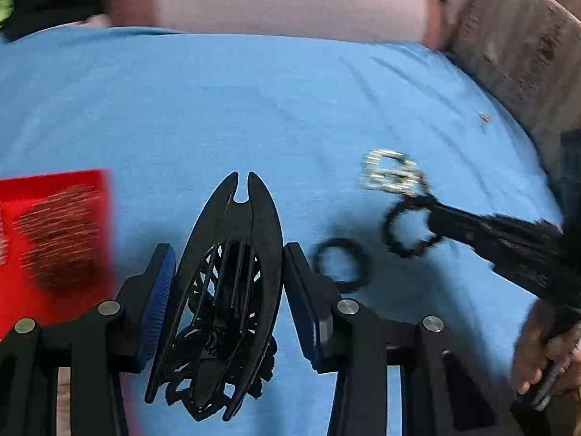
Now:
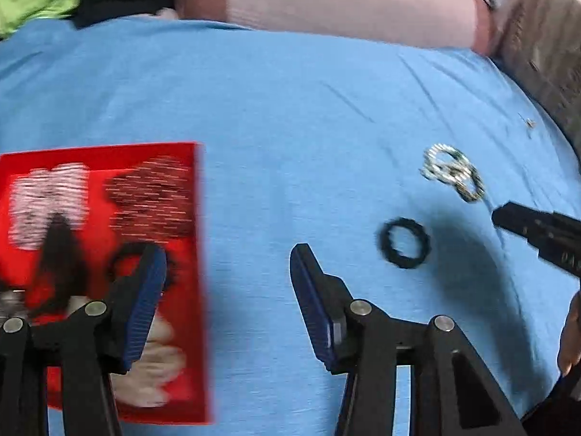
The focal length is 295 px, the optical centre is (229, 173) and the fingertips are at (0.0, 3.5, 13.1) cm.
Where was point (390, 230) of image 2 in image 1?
[323, 253]
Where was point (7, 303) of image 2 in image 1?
out of view
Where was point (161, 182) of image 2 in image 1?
[66, 216]
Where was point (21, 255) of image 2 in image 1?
out of view
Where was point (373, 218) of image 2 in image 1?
[303, 240]
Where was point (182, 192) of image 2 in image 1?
[86, 226]
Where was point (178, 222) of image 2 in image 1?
[82, 260]
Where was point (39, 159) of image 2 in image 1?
out of view
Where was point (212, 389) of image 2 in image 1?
[139, 428]
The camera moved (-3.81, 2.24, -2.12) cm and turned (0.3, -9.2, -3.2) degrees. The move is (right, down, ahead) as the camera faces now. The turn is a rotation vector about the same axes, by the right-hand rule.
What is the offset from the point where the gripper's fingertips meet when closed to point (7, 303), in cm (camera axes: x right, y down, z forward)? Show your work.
Match in image 1: out of view, so can't triangulate
Estimated depth ≈ 16.6 cm
Right of the camera ≈ -17.5 cm
Down from the camera ≈ 10.2 cm
From the fingertips = (right, down, depth) - fingertips = (-17.5, 10.2, 16.6) - (0.0, 3.5, 13.1) = (-17.5, 6.7, 3.5) cm
Between the fingers? no
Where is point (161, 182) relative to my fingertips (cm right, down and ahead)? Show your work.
Match in image 1: (66, 216)
Lens distortion: too large to triangulate
Estimated depth ≈ 24.4 cm
Right of the camera = (x - centre x) × depth / focal length = (161 - 229) × 24.4 / 295 = -5.6 cm
Down from the camera = (y - centre y) × depth / focal length = (182 - 173) × 24.4 / 295 = 0.7 cm
From the fingertips = (right, down, depth) - fingertips = (-5.6, 0.7, 24.4) - (0.0, 3.5, 13.1) = (-5.6, -2.8, 11.3) cm
Between the fingers? no
